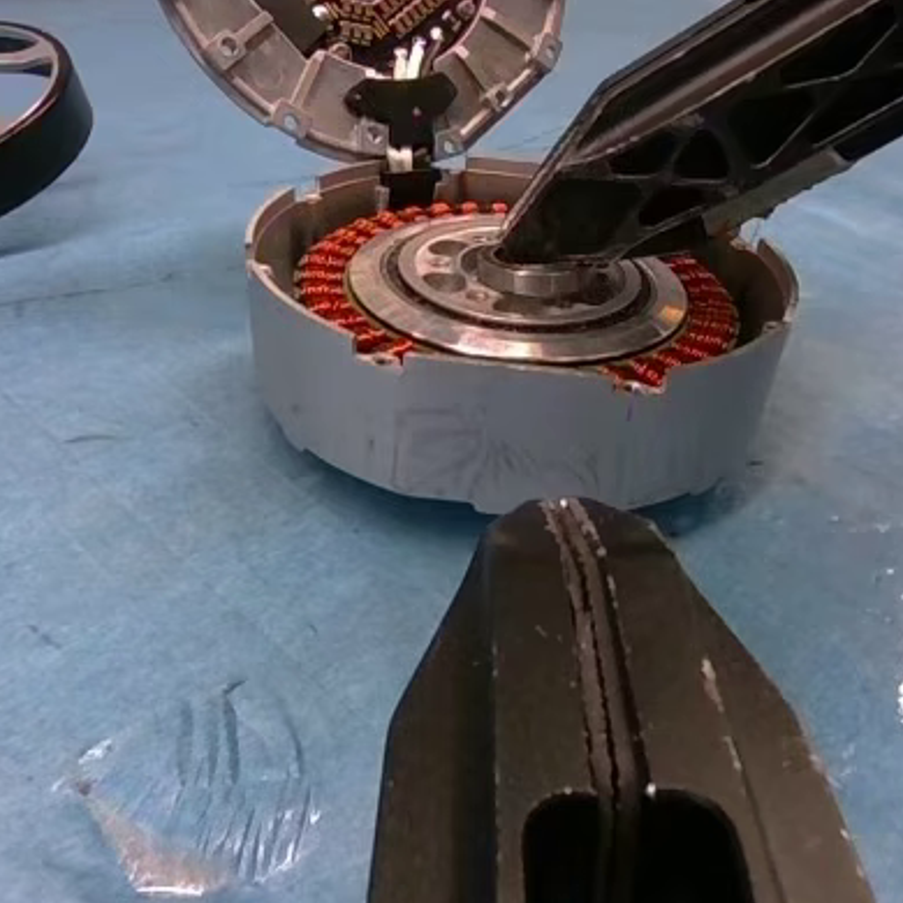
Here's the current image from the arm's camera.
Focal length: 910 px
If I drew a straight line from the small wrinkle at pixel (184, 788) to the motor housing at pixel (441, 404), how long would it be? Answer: 6.0 centimeters.
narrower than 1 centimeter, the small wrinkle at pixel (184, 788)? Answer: No.
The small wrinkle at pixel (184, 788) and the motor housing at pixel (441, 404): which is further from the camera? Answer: The motor housing.
